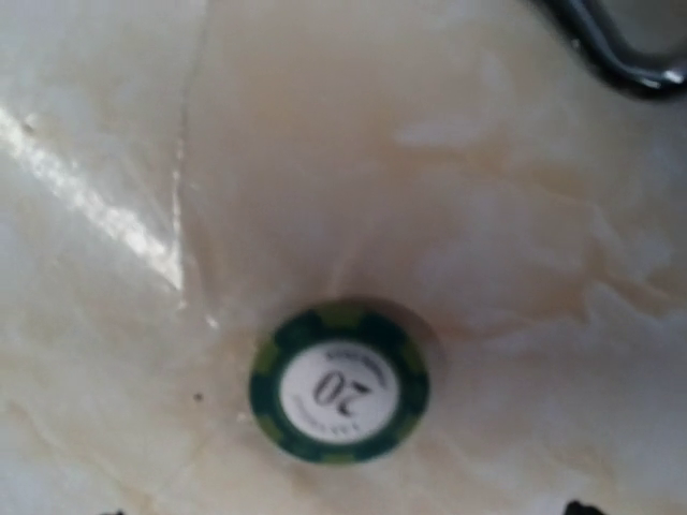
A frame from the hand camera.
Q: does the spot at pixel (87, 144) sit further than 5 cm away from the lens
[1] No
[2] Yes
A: 2
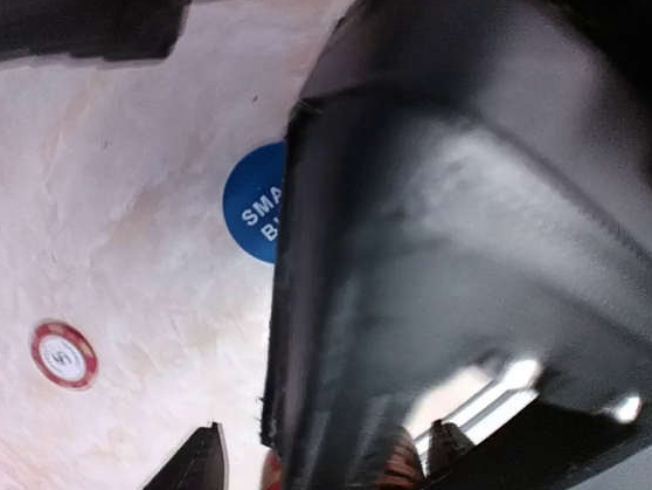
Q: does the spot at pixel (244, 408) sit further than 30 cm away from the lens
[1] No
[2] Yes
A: 1
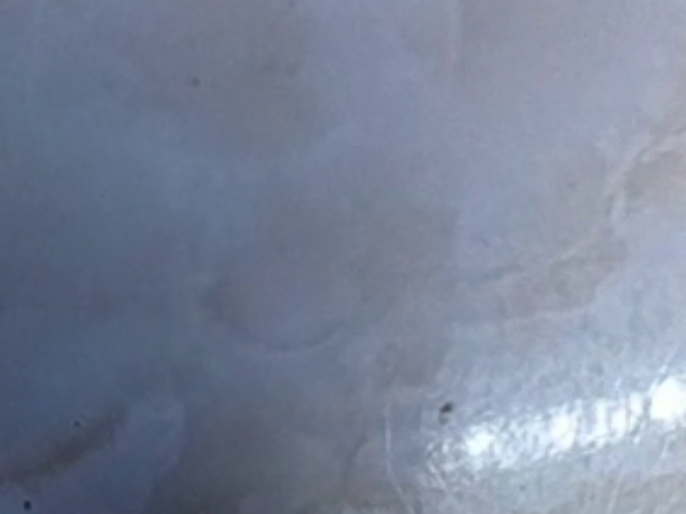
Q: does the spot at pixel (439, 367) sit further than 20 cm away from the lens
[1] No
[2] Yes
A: 1
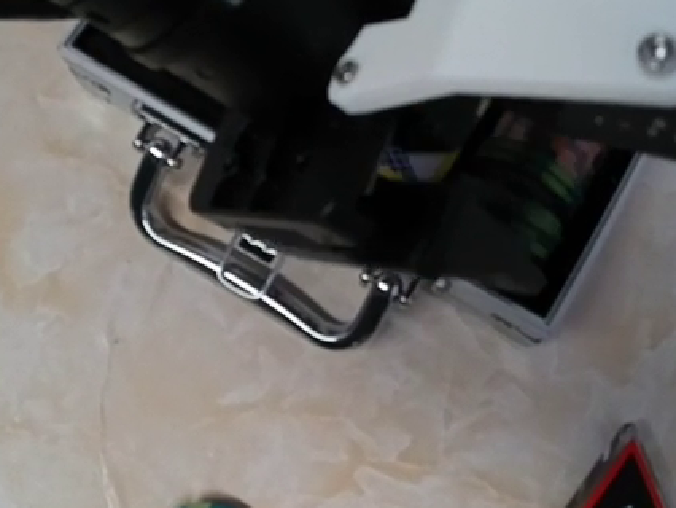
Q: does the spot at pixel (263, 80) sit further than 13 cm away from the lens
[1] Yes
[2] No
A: 1
